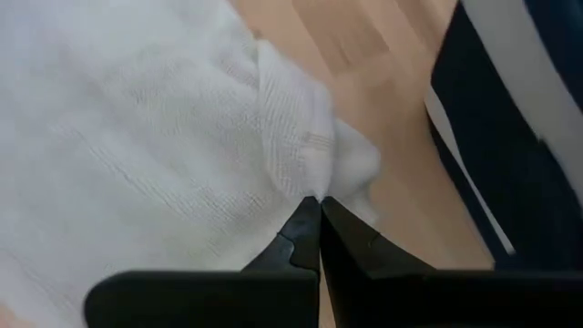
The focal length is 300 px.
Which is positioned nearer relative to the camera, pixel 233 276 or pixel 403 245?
pixel 233 276

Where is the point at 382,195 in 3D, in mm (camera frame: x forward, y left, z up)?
(194, -61, -22)

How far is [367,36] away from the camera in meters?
0.210

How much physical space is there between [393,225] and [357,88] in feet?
0.313

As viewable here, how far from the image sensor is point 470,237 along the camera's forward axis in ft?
0.616

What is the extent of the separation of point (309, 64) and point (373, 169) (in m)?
0.092

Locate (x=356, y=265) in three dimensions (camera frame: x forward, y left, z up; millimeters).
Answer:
(64, -15, -22)

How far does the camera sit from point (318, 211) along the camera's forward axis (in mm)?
90

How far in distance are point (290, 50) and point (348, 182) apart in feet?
0.358

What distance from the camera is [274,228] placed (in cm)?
16.6

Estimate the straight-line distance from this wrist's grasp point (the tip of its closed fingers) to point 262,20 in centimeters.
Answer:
16.5

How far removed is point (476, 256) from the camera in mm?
186

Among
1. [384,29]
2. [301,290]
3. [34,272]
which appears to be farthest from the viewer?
[384,29]

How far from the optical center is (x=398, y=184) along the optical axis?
194mm

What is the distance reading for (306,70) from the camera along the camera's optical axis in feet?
0.683

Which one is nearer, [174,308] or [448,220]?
[174,308]

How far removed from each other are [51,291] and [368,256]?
0.191 m

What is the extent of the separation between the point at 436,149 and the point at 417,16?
0.318 ft

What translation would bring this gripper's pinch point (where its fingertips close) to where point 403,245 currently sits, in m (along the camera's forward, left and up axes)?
(0.080, -0.063, -0.035)

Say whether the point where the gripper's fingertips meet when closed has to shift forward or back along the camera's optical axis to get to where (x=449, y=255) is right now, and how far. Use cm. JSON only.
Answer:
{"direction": "forward", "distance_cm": 7.7}

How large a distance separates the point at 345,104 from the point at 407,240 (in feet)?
0.325

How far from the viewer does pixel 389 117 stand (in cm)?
20.1

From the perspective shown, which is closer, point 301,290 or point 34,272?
point 301,290

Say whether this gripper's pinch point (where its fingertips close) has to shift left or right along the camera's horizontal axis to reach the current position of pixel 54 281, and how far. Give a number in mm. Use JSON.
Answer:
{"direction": "left", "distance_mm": 145}

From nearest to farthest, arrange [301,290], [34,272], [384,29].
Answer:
[301,290] < [34,272] < [384,29]

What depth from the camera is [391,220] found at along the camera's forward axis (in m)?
0.191

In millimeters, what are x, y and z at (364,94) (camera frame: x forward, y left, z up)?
(204, -52, 47)
